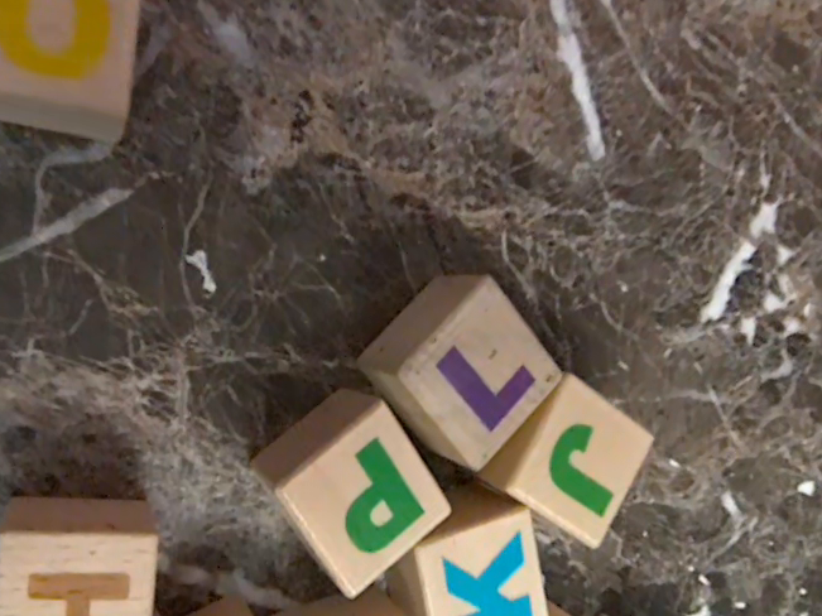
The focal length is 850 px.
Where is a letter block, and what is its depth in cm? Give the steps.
Position in the image: (347, 477)
Edges: (296, 528), (411, 447)
Size in the image = √((411 - 296)² + (528 - 447)²) = 141 px
Physical size ≈ 2.9 cm
Distance from the camera = focal length · physical size / size in the image = 850 · 2.9 / 141 = 17.5 cm
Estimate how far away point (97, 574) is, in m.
0.164
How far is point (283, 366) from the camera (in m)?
0.203
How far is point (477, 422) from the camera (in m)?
0.188
